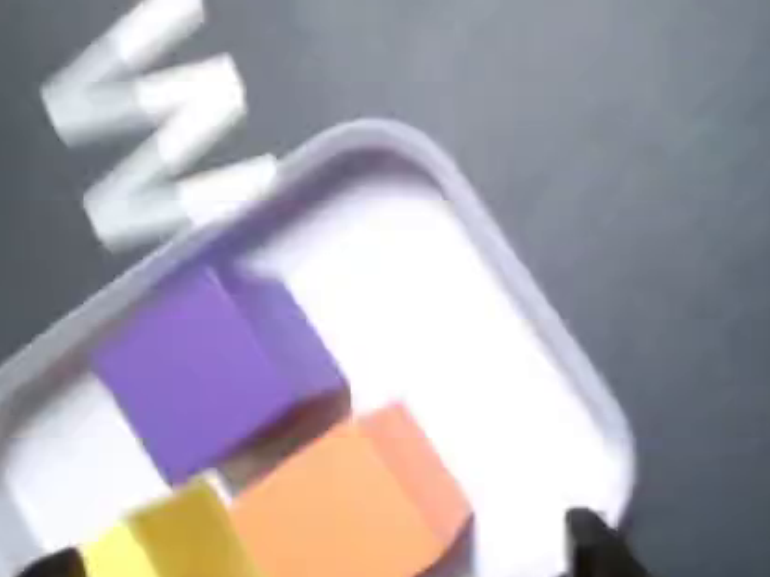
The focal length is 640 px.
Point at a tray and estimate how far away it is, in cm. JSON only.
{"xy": [407, 279], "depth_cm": 14.4}
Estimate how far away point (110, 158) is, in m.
0.147
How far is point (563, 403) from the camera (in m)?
0.141
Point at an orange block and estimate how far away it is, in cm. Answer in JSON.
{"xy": [359, 511], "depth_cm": 11.4}
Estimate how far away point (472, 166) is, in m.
0.142
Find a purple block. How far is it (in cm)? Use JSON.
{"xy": [221, 353], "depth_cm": 11.9}
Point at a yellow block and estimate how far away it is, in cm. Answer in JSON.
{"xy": [173, 576], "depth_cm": 12.0}
